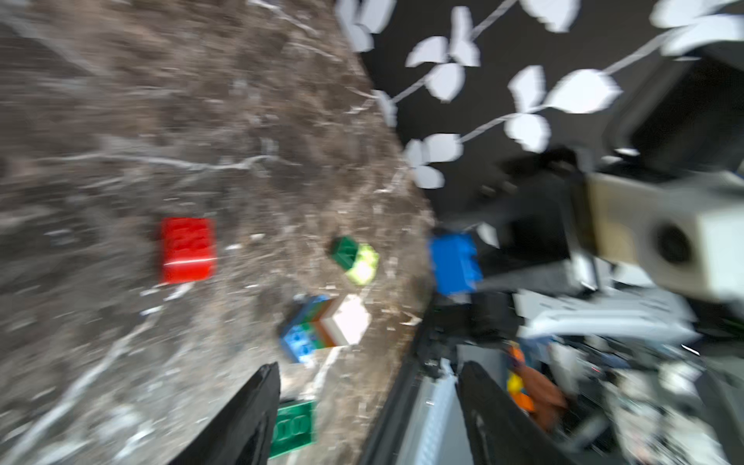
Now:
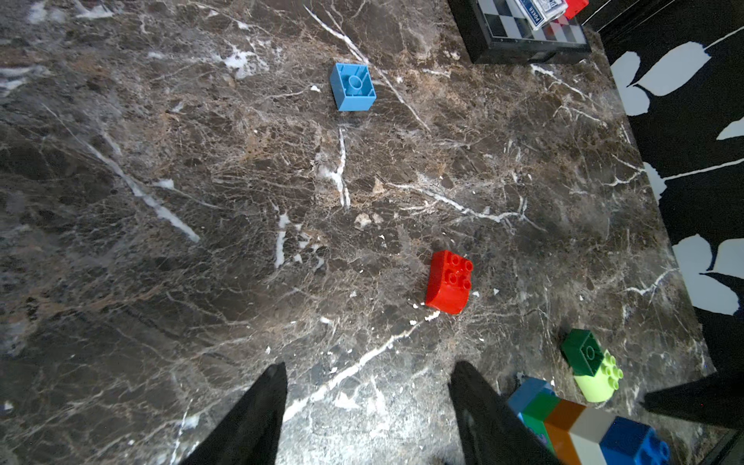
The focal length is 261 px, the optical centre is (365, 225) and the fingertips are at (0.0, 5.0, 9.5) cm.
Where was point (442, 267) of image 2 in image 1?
[167, 238]
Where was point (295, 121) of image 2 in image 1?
out of view
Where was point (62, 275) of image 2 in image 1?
out of view
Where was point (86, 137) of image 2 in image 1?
out of view
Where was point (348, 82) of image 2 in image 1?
out of view
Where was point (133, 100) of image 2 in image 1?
out of view
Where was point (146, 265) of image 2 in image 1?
out of view
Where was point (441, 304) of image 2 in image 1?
[183, 275]
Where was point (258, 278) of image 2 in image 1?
out of view
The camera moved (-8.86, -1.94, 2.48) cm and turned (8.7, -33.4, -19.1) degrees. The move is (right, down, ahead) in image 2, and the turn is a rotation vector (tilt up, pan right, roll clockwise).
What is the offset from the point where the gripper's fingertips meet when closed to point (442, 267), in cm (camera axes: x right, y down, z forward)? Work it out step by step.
Match in image 1: (167, 238)
Lens distortion: small
Corrected for the turn = (167, 238) rotated by (-8.7, 33.4, 19.1) degrees = (345, 241)
Parallax in x = 345 - 442 = -97 px
Pixels from centre = 345 - 365 = -20 px
Depth = (focal length × move right - pixels from centre × move ahead) / parallax = (261 × (-8.86) - (-20) × 2.48) / (-97) = (-2312.46 - (-49.6)) / (-97) = -2262.86 / (-97) = 23.3 cm
Right of the camera ≈ 6.9 cm
Down from the camera ≈ 3.5 cm
Offset = (right, down, depth) - fingertips = (6.9, 3.5, 23.3) - (0.0, 5.0, 9.5) = (6.9, -1.5, 13.8) cm
Between the fingers? no
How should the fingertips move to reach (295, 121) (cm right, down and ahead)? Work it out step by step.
Match in image 1: out of view, so can't triangulate
Depth by eye ≈ 22.4 cm
Right of the camera ≈ -6.0 cm
Down from the camera ≈ -8.4 cm
Offset = (right, down, depth) - fingertips = (-6.0, -8.4, 22.4) - (0.0, 5.0, 9.5) = (-6.0, -13.4, 12.9) cm
Between the fingers? no
